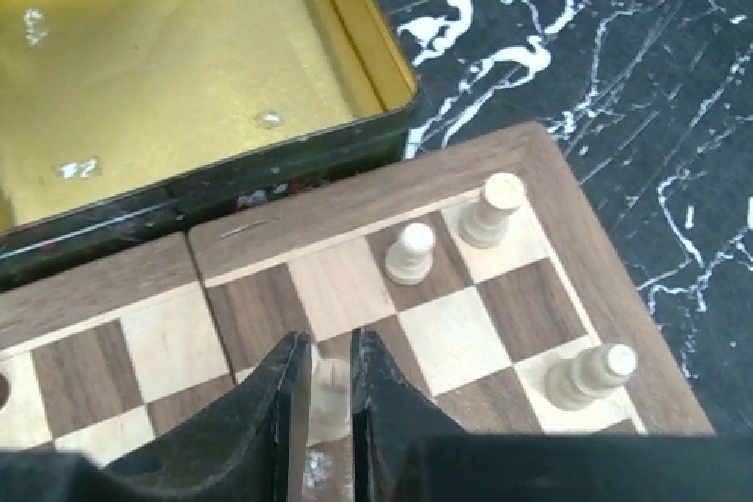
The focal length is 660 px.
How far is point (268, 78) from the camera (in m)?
0.28
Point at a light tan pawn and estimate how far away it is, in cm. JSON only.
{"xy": [590, 375], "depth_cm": 19.1}
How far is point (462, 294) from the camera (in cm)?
23.0
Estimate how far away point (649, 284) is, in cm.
26.3
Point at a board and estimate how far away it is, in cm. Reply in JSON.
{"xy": [179, 307], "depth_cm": 22.1}
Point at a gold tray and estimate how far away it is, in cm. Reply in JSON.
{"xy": [131, 37], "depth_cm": 28.3}
